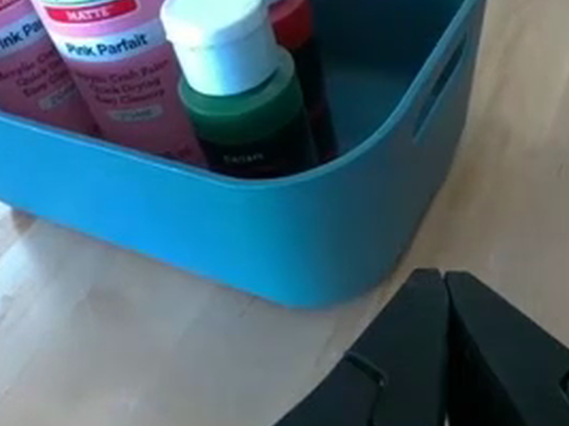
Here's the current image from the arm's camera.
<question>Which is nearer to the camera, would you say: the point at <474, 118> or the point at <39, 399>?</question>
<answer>I'd say the point at <39, 399>.</answer>
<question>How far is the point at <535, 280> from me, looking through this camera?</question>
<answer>Depth: 22.2 cm.</answer>
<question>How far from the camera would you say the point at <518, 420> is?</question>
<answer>Close to 6.3 cm.</answer>
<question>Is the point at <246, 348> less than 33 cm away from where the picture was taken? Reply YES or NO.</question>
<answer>YES</answer>
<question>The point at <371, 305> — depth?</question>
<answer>Estimated at 23.0 cm.</answer>
